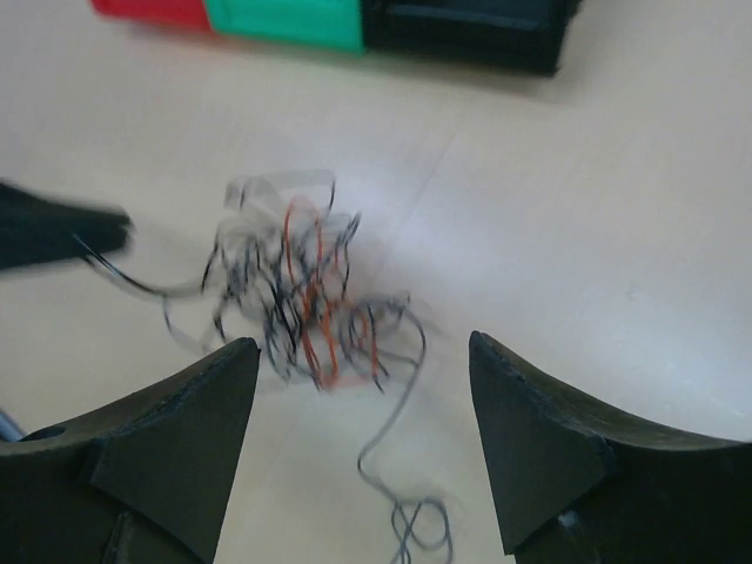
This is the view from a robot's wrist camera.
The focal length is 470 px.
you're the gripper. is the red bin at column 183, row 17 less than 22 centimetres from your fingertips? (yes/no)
No.
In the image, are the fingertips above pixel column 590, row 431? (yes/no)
Yes.
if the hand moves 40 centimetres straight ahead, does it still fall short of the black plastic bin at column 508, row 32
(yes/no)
No.
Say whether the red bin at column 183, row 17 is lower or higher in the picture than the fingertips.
Higher.
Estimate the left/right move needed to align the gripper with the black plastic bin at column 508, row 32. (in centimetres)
7.8 to the right
